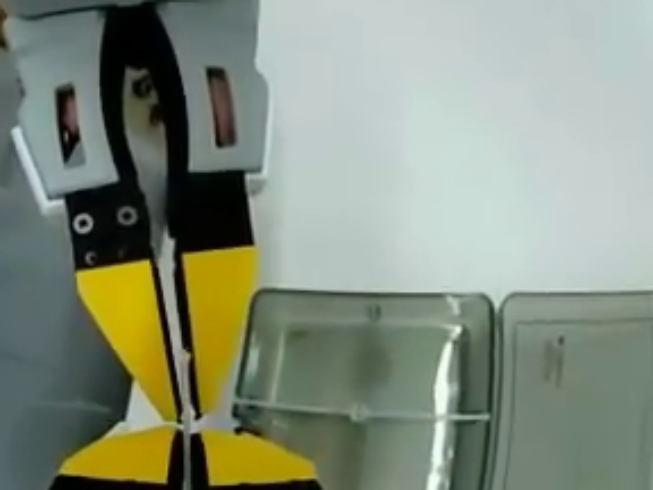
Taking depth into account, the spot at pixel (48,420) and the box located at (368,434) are 20 centimetres apart.
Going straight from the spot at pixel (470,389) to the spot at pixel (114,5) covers 23 centimetres.
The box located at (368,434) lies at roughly 23 centimetres from the camera.
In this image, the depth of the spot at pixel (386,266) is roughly 27 centimetres.
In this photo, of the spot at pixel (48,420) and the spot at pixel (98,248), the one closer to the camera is the spot at pixel (98,248).
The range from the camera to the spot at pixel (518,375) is 21 centimetres.
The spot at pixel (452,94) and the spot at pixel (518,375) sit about 19 centimetres from each other.
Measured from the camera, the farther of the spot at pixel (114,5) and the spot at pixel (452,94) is the spot at pixel (452,94).
